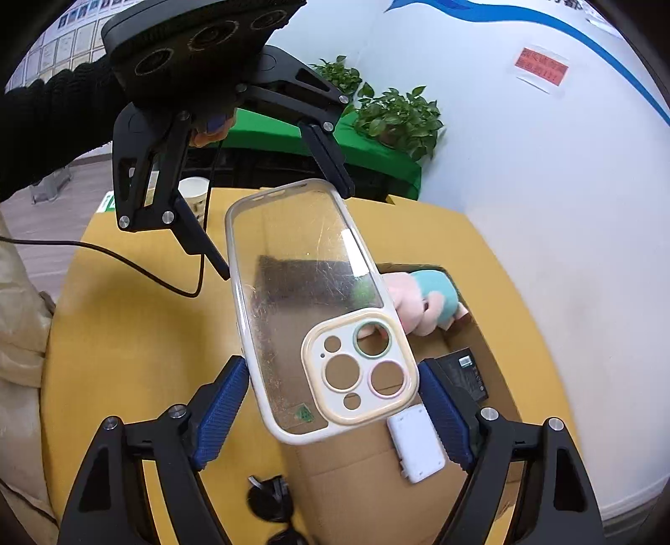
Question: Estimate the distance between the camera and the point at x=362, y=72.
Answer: Somewhere near 148.0cm.

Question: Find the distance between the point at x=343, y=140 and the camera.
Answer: 97.8cm, roughly.

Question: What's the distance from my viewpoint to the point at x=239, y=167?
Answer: Roughly 94.7cm.

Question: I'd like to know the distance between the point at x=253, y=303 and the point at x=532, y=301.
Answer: About 88.7cm.

